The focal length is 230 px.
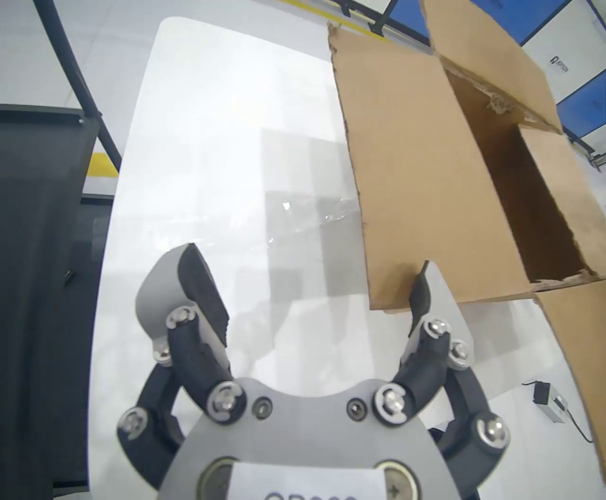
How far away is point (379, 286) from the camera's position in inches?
5.01

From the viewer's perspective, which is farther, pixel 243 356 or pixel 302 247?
pixel 302 247

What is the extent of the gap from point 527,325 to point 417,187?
431 millimetres

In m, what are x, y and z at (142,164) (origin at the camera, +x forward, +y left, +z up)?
(0.231, 0.176, 0.090)

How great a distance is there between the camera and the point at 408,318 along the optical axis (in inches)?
11.46

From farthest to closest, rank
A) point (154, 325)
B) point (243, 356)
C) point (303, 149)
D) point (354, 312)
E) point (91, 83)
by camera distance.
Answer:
point (91, 83) → point (303, 149) → point (354, 312) → point (243, 356) → point (154, 325)

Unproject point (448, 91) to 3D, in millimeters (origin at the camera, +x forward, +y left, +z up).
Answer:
(193, -124, 142)

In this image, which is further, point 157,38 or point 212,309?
point 157,38

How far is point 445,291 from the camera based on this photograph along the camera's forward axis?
0.329 ft

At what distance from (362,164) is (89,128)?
0.56 metres

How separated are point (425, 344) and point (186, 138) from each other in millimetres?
306

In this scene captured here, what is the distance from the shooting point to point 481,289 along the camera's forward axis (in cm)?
13.9

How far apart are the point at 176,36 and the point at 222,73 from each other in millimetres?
84

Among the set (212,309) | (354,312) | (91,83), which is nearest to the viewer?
(212,309)

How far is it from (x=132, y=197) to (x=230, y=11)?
173.9cm

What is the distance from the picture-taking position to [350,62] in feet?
0.56

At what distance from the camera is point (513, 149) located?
0.34m

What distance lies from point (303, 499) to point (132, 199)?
0.27 m

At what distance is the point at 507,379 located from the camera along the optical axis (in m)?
0.32

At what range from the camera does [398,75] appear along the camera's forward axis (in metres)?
0.18

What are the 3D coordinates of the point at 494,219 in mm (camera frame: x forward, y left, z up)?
(157, -132, 21)

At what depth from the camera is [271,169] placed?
290mm

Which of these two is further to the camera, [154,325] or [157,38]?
[157,38]
